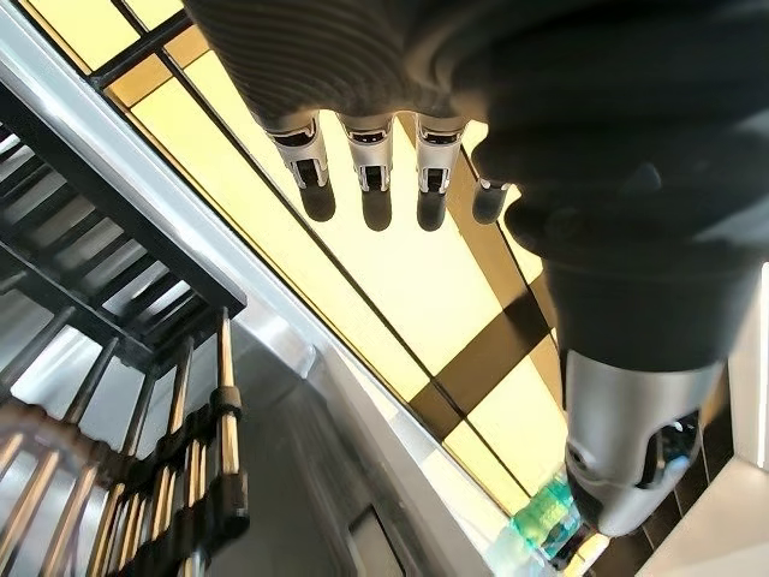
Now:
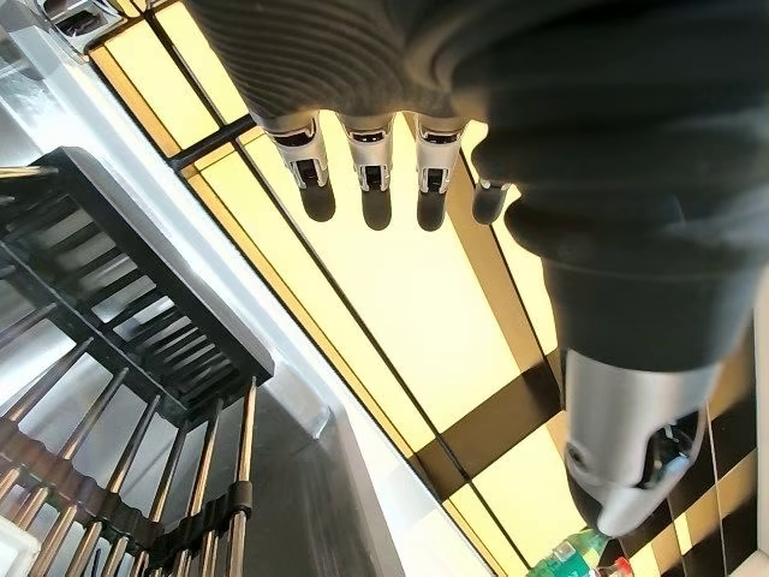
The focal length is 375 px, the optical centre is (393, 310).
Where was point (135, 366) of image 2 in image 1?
[82, 304]
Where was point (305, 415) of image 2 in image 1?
[290, 354]
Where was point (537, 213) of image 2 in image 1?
on the gripper
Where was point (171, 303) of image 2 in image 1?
[119, 231]
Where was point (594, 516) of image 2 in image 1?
on the gripper
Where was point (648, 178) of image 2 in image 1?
on the gripper
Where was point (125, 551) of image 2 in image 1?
[95, 482]
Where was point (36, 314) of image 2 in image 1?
out of view
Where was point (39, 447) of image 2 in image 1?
out of view
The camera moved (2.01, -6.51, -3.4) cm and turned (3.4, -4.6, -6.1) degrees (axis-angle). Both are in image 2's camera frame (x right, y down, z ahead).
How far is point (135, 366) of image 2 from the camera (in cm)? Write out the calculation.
Match in image 1: (82, 304)
Lens distortion: small
Corrected for the turn = (82, 304) rotated by (-3.4, 4.6, 6.1) degrees = (131, 296)
Shift in y = 296 - 366 = -70 px
Pixels from centre = 296 - 310 = -14 px
Depth = (focal length × move down - pixels from centre × move ahead) / shift = (375 × (-6.51) - (-14) × (-3.4)) / (-70) = (-2441.25 - 47.6) / (-70) = -2488.85 / (-70) = 35.6 cm
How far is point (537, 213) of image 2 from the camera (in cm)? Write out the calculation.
Match in image 1: it moves with the camera, so can't triangulate
Estimated depth ≈ 6.8 cm
